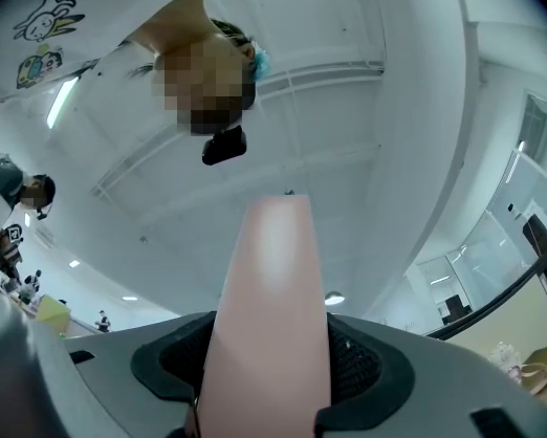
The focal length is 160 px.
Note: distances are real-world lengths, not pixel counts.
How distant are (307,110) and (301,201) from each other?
8.219ft

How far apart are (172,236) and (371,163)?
462.4 centimetres

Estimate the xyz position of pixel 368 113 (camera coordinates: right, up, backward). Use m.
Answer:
(1.440, 1.636, -2.036)

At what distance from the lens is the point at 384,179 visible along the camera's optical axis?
2538 millimetres

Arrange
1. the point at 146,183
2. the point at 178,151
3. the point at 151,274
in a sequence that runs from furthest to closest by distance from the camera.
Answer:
the point at 151,274, the point at 146,183, the point at 178,151

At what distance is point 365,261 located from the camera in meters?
4.055

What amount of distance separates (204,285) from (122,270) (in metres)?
2.580

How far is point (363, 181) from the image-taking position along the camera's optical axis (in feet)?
9.273

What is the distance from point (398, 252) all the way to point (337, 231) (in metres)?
1.450

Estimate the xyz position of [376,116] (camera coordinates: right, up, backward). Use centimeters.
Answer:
(161.7, 164.3, -207.5)

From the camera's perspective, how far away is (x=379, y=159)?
2494 millimetres

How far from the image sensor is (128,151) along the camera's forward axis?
194.5 centimetres

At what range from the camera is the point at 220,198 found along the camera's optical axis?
9.767ft

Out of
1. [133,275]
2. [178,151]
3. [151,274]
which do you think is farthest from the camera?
[151,274]

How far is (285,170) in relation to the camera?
2.674 meters

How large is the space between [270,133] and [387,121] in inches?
70.77

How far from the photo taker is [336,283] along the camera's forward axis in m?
4.848

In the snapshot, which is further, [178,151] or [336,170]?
[336,170]

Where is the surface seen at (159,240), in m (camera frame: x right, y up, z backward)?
(-3.016, -0.510, -3.611)

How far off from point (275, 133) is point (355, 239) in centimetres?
317.0

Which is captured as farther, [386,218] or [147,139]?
[386,218]

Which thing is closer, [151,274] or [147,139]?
[147,139]

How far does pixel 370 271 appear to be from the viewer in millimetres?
3695
